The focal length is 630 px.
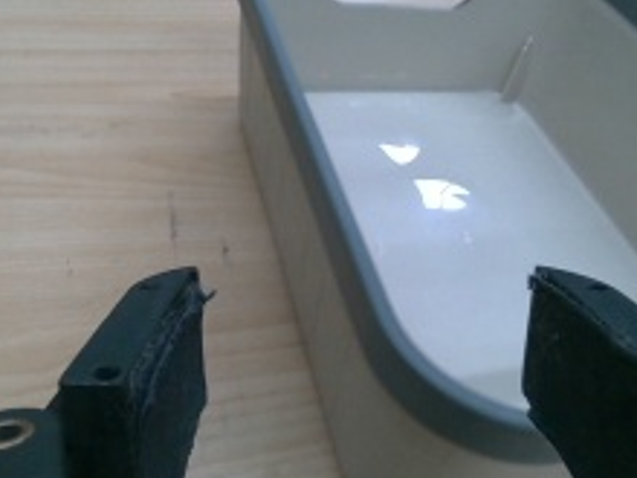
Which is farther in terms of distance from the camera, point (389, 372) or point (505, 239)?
point (505, 239)

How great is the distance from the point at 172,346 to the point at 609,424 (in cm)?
5.7

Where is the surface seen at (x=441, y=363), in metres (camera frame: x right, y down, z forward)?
(0.048, 0.049, 0.246)

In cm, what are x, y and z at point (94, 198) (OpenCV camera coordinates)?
(-10.1, -1.8, 28.1)

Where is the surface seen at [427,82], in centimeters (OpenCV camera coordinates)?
(6.4, -9.2, 38.0)

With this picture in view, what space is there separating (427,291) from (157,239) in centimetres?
11.8

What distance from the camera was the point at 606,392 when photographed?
0.080 m

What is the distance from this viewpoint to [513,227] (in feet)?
1.022

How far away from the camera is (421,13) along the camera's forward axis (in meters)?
0.350

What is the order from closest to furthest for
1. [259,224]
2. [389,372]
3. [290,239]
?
[389,372] → [290,239] → [259,224]

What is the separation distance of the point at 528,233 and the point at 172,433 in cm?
26.1

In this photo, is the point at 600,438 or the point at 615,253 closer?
the point at 600,438

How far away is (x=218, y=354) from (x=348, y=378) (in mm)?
68

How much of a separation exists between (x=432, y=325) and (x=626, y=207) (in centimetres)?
13.0

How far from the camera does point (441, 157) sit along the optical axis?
341mm

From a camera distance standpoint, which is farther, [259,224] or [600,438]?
[259,224]

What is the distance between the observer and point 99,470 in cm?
6.9

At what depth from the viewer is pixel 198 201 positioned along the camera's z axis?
29.2 cm

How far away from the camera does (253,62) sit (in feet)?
0.880

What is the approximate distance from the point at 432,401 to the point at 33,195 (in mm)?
214

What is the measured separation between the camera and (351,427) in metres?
0.188

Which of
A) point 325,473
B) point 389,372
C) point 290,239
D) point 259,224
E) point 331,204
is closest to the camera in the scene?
point 389,372

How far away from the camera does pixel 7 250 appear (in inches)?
9.87
